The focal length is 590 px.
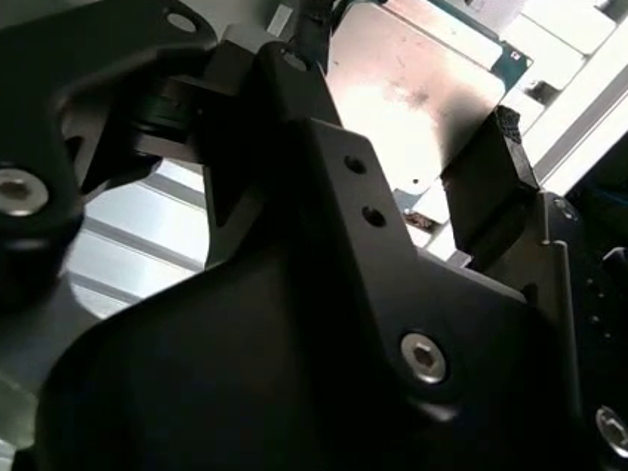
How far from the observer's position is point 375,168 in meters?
0.094

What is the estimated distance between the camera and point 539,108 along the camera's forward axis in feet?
0.763

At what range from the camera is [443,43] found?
0.474 ft

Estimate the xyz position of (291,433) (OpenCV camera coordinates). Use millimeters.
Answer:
(-2, 21, 64)

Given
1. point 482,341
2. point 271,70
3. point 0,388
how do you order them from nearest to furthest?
point 0,388, point 482,341, point 271,70

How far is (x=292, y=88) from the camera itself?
106mm

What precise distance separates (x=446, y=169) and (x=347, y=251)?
0.319ft

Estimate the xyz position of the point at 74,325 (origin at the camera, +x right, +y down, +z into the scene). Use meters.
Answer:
(-0.028, 0.010, 0.071)

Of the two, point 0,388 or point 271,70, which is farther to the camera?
point 271,70

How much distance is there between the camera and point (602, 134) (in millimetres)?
236

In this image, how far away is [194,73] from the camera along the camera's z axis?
10.9 cm

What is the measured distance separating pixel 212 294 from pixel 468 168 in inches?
3.90

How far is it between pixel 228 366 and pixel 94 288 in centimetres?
26.4

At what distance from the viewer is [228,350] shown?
0.069 m

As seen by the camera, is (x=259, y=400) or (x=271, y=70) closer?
(x=259, y=400)

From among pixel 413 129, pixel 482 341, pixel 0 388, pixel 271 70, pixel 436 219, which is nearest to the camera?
pixel 0 388

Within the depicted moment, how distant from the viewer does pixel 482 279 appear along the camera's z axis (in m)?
0.100

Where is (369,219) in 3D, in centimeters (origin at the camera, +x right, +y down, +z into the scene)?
(0.8, -0.2, 8.6)

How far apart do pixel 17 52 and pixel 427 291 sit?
0.065 metres

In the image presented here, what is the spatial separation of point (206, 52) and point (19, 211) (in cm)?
5.5

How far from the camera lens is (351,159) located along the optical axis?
93 mm

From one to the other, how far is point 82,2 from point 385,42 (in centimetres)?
12.4

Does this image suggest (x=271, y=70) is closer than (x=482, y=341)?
No
